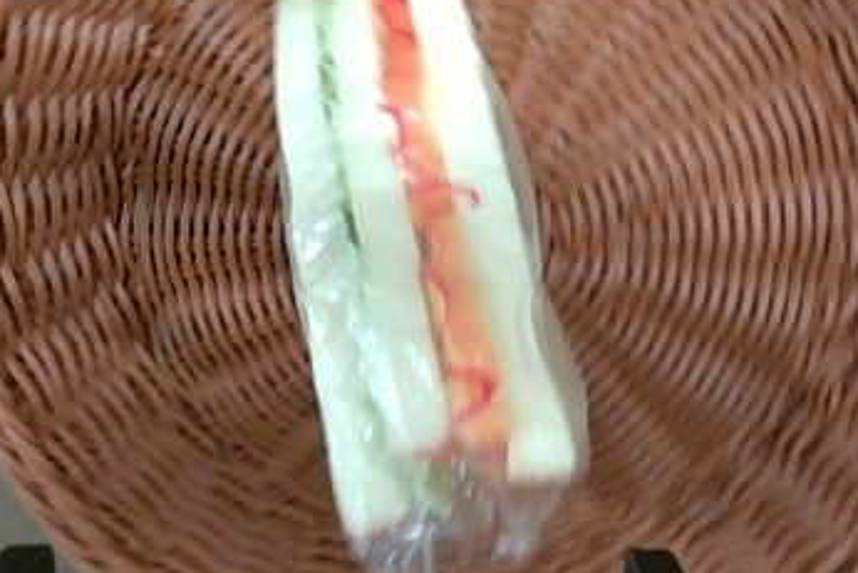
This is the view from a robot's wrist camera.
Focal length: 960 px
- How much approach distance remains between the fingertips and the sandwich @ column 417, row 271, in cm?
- About 3.9 centimetres, forward only.
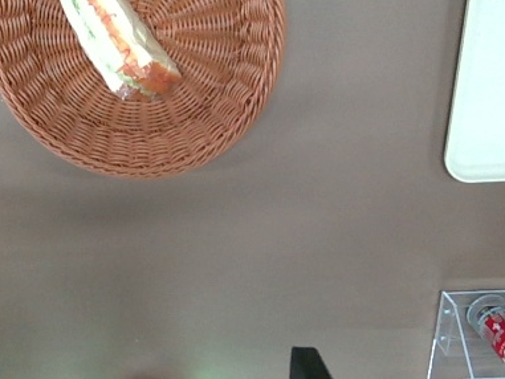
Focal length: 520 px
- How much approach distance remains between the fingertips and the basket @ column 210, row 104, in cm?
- About 41.2 centimetres, forward only.
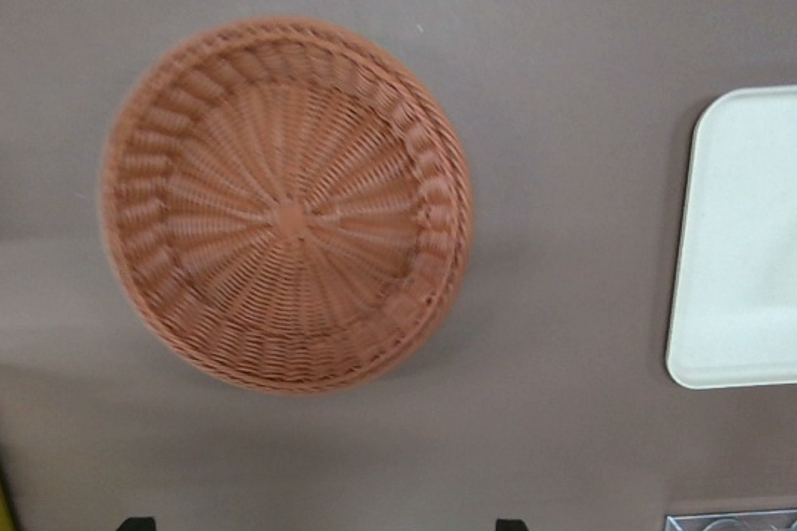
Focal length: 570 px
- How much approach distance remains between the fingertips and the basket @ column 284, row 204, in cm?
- About 35.3 centimetres, forward only.
